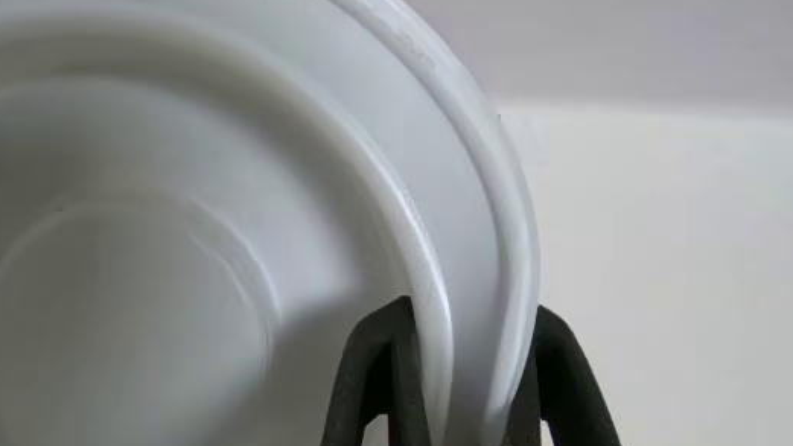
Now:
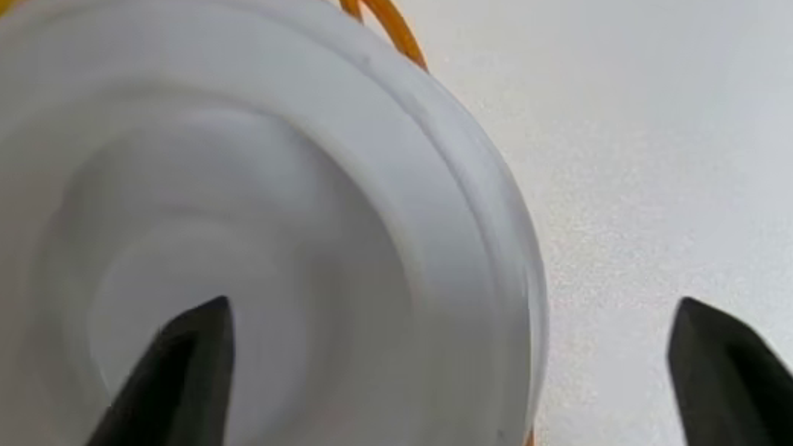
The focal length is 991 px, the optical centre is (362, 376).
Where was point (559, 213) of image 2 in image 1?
out of view
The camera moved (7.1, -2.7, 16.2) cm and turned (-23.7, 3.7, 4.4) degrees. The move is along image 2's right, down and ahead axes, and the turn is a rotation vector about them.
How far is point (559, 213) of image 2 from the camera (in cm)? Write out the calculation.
In image 1: out of view, so can't triangulate
Depth by eye ≈ 23.4 cm
